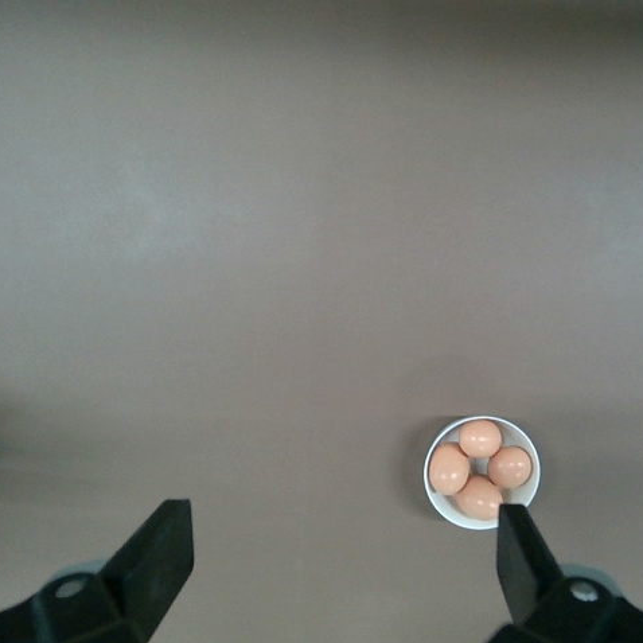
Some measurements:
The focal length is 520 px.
Would a 90 millimetres gap between the fingers be too small for the orange-brown egg located at <451, 464>?
Nope
I'm curious, is the topmost egg located at <480, 437> wider than 90 millimetres?
Nope
Please say which way the bowl located at <522, 494> must be moved horizontally for it to be centred in this photo.
Left
Keeping the camera still, which direction would the orange-brown egg located at <451, 464> have to move to be centred left-to-right in the image? Answer left or right.
Left
